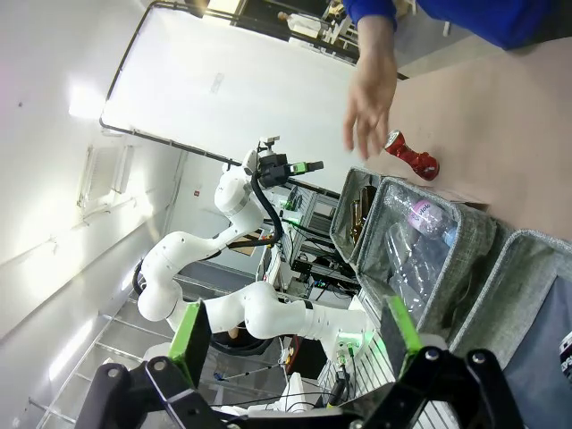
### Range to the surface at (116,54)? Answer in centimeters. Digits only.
221

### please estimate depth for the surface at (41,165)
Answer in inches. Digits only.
68

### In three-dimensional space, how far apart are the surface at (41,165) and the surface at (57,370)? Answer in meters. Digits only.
1.98

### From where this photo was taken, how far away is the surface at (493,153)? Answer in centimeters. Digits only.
46

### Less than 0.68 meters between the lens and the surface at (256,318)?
no

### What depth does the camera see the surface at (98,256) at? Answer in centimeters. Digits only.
292

